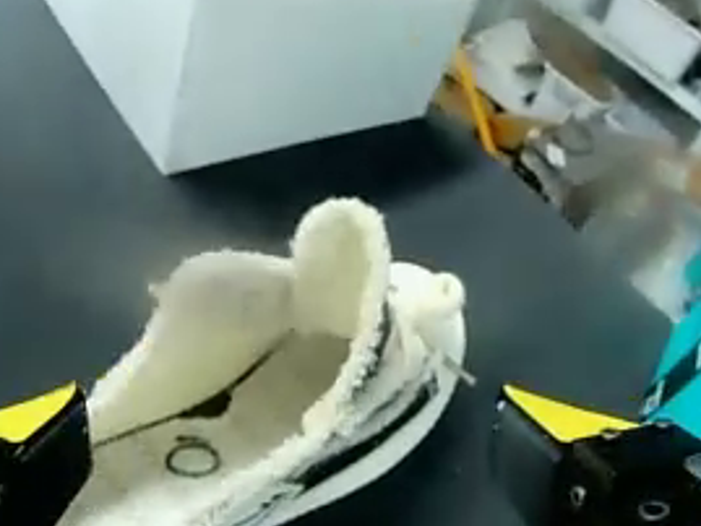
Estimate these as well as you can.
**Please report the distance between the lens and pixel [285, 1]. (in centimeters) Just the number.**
31.6

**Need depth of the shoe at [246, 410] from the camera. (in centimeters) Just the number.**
25.6

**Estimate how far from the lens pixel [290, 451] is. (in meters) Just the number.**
0.175

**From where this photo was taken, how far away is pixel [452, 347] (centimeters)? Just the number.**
27.7

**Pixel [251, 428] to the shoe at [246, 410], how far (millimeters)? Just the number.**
9

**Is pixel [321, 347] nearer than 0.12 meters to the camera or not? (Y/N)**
N

